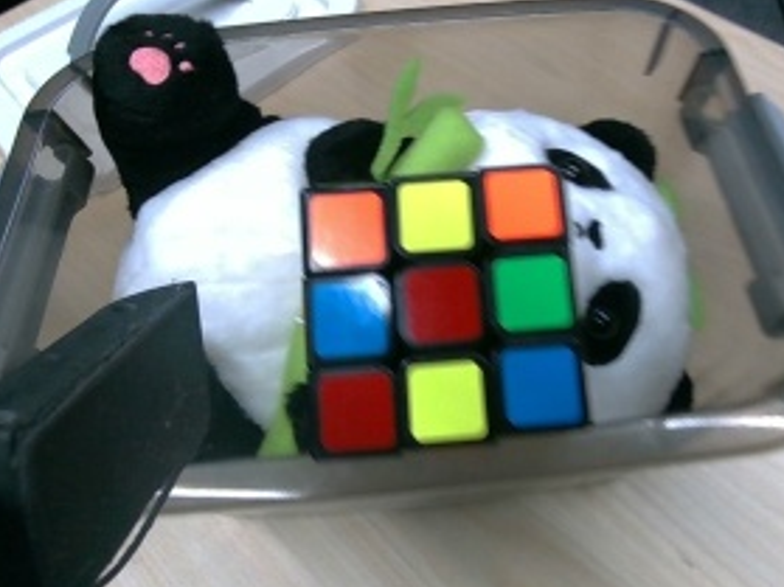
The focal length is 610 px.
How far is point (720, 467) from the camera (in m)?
0.259
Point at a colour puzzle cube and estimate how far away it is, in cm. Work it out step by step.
Position in the image: (445, 366)
Edges: (423, 179), (451, 442)
Size in the image = √((451 - 423)² + (442 - 179)²) = 264 px
Actual size ≈ 6.0 cm
Distance = focal length × actual size / size in the image = 610 × 6.0 / 264 = 13.9 cm
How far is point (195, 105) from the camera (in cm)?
19.1
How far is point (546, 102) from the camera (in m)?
0.254
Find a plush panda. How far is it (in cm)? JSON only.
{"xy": [217, 161], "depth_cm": 20.2}
